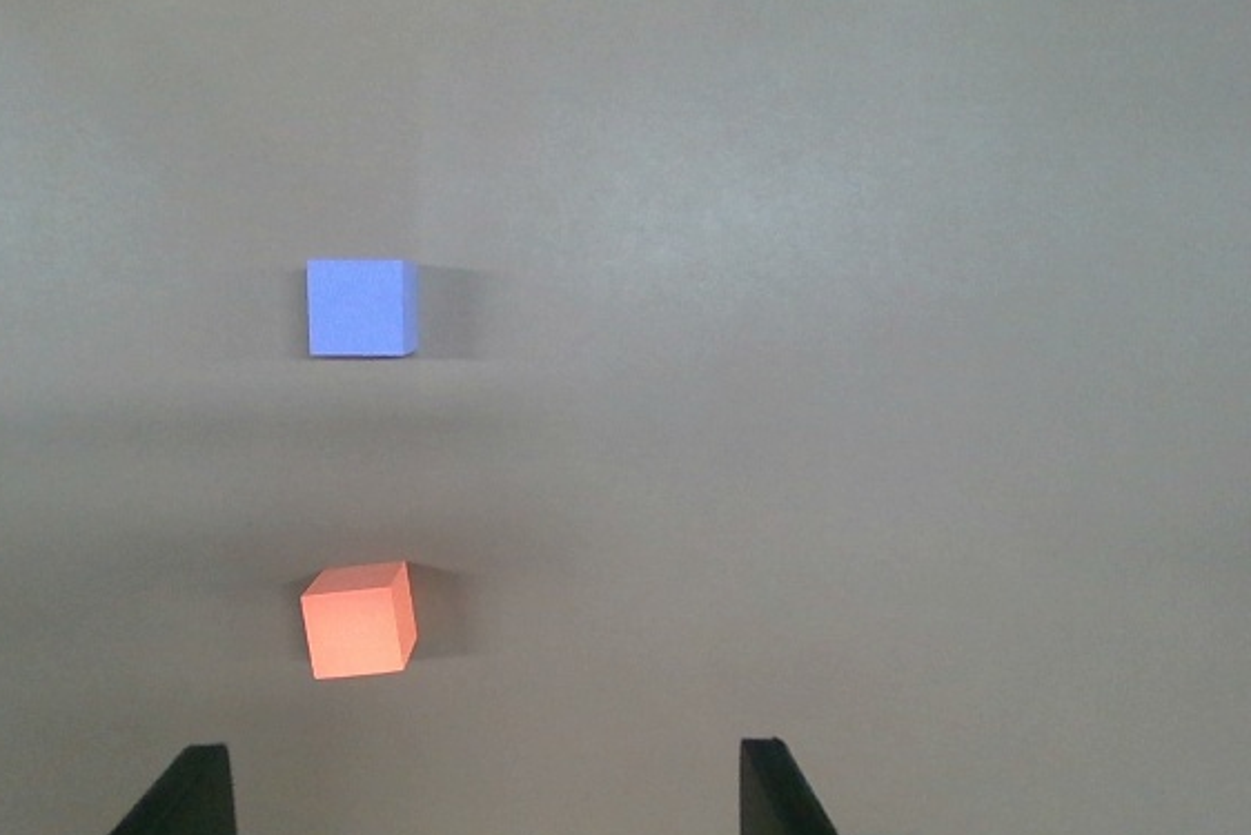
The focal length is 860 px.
<question>Trimming the image upward from its lower edge, which of the purple block seen at x=361, y=308 or the orange block seen at x=359, y=617 is the last to be trimmed off?</question>
<answer>The purple block</answer>
<question>If we cropped this photo down to only its right half, would the orange block seen at x=359, y=617 still be in it?</question>
<answer>No</answer>
<question>To drop the orange block seen at x=359, y=617 out of the shot soonest, which way should the camera pan, left or right?</question>
<answer>Right</answer>
